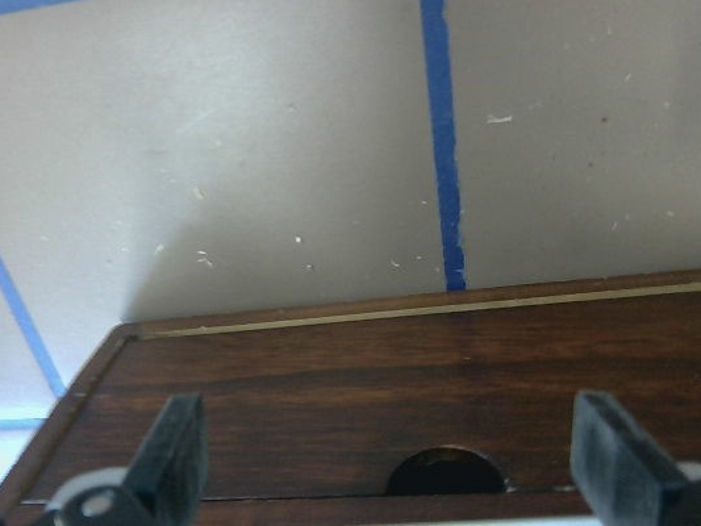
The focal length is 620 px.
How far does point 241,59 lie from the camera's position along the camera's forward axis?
0.25m

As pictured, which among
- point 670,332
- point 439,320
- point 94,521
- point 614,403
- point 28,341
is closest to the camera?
point 94,521

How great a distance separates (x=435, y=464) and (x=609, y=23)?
175mm

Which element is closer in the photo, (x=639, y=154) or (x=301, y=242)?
(x=639, y=154)

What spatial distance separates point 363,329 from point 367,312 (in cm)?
1.2

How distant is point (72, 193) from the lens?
298 millimetres

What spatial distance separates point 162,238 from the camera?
0.30 metres

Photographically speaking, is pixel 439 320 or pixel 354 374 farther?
pixel 439 320

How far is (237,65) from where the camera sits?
10.06 inches

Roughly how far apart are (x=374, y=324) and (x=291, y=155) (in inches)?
3.40

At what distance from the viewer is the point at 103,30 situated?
25.5cm

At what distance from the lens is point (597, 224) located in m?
0.27

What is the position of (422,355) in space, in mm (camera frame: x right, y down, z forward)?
(31, 39, 263)

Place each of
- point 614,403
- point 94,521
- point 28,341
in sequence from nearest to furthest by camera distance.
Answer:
point 94,521
point 614,403
point 28,341

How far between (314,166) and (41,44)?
0.13 metres

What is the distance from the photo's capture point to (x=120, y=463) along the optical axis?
241 millimetres

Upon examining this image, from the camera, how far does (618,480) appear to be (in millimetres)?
119

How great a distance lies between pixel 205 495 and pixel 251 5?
18.6 cm

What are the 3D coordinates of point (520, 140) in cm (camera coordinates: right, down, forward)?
(7.1, -5.2, 25.8)

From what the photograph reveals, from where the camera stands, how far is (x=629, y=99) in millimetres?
244

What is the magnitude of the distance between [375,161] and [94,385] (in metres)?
0.17

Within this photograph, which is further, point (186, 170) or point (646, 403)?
point (186, 170)

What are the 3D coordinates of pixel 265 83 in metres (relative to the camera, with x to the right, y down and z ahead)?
(-0.036, -0.076, 0.258)
